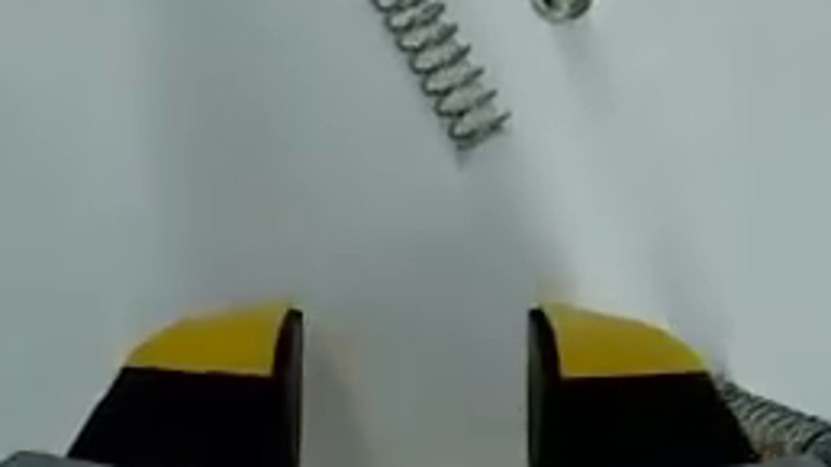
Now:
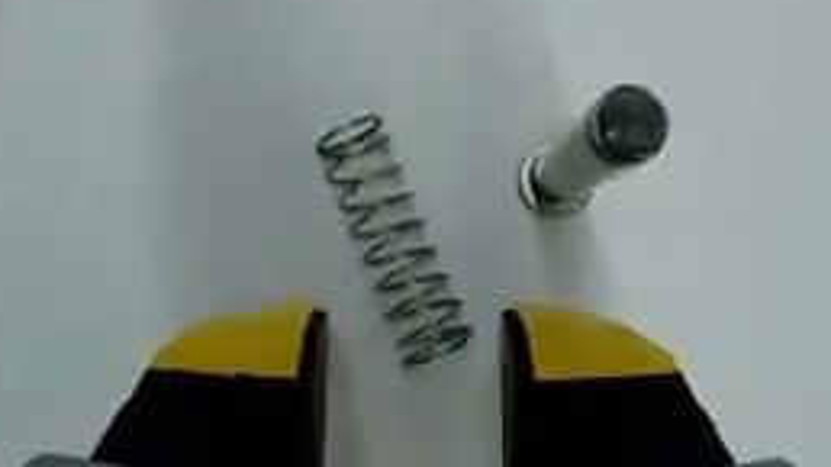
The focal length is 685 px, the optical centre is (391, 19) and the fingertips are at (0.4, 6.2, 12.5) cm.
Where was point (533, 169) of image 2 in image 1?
out of view
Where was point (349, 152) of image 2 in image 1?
out of view
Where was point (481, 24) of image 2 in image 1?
out of view
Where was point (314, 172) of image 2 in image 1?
[361, 5]
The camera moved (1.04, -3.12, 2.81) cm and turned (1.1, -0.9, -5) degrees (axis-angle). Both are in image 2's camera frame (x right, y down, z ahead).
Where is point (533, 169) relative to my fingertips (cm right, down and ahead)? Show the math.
Match in image 1: out of view, so can't triangulate
Estimated depth ≈ 13.9 cm
Right of the camera = (x − centre x) × depth / focal length = (533 − 391) × 13.9 / 685 = 2.9 cm
Down from the camera = (y − centre y) × depth / focal length = (169 − 19) × 13.9 / 685 = 3.0 cm
Offset = (right, down, depth) − fingertips = (2.9, 3.0, 13.9) − (0.4, 6.2, 12.5) = (2.5, -3.2, 1.4) cm
Is that point where the fingertips would close? no
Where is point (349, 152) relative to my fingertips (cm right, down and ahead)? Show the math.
Match in image 1: out of view, so can't triangulate
Estimated depth ≈ 14.2 cm
Right of the camera = (x − centre x) × depth / focal length = (349 − 391) × 14.2 / 685 = -0.9 cm
Down from the camera = (y − centre y) × depth / focal length = (152 − 19) × 14.2 / 685 = 2.8 cm
Offset = (right, down, depth) − fingertips = (-0.9, 2.8, 14.2) − (0.4, 6.2, 12.5) = (-1.3, -3.4, 1.7) cm
Is that point where the fingertips would close? no
